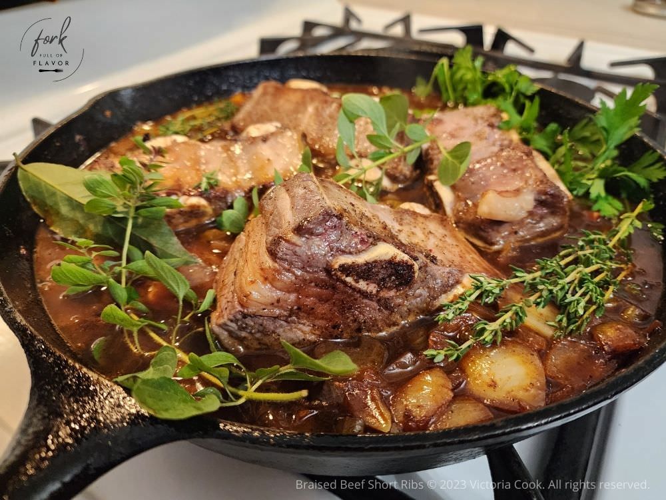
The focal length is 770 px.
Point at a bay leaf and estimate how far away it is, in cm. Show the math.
Pixel: (76, 223)
Endpoints: (18, 176), (196, 261)
Size in the image = √((196 − 18)² + (261 − 176)²) = 197 px
Actual size ≈ 8.3 cm
Depth = focal length × actual size / size in the image = 770 × 8.3 / 197 = 32.4 cm
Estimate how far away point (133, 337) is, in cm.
29.9
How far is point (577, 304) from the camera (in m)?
0.296
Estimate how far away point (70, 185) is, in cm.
32.5
